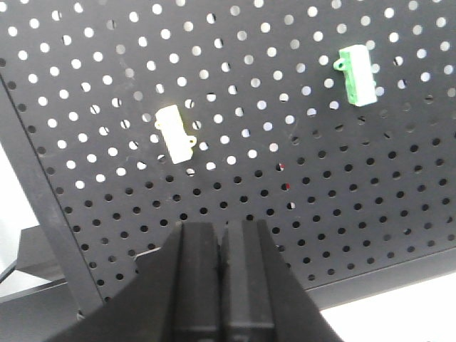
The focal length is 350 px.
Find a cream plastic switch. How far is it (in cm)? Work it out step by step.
Location: (175, 134)
Opposite edges: (164, 108), (189, 160)
Span in the image = sqrt((189 - 164)^2 + (160 - 108)^2) = 58 px
Actual span: about 3.8 cm
Depth = focal length * actual span / span in the image = 350 * 3.8 / 58 = 22.9 cm
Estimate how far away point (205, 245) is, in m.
0.097
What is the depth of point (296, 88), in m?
0.240
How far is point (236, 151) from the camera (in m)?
0.250
